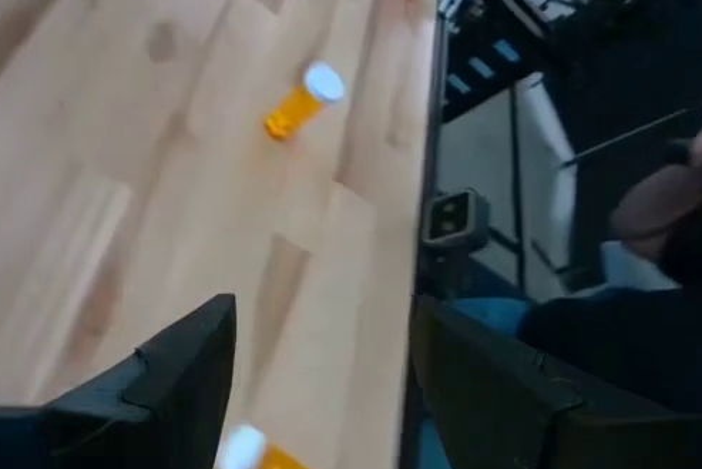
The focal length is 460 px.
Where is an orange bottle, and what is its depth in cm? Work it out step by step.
Pixel: (319, 91)
Edges: (272, 136), (335, 73)
Span in the image = √((335 - 272)² + (136 - 73)²) = 89 px
Actual span ≈ 6.3 cm
Distance = focal length × actual span / span in the image = 460 × 6.3 / 89 = 32.6 cm
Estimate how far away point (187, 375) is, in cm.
6.7
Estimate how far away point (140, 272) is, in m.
0.25
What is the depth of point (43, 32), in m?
0.26
